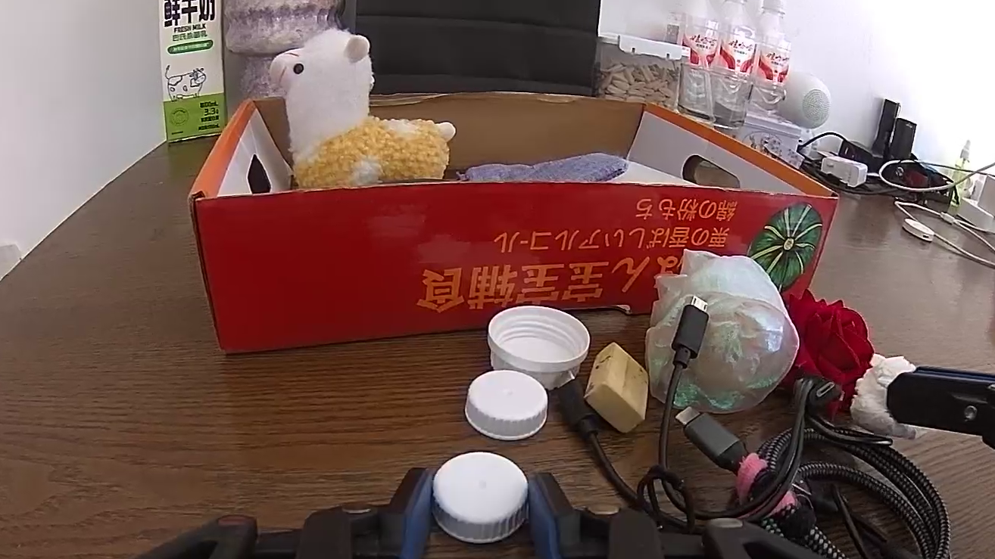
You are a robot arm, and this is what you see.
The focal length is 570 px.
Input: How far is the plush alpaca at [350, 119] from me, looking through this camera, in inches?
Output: Looks like 12.8 inches.
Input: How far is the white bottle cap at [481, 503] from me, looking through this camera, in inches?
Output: Looks like 5.9 inches.
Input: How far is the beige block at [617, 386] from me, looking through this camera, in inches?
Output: Looks like 7.8 inches.
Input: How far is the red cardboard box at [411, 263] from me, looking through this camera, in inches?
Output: Looks like 8.7 inches.
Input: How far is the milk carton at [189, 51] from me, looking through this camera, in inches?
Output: Looks like 19.4 inches.
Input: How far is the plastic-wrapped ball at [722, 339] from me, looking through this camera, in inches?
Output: Looks like 7.6 inches.
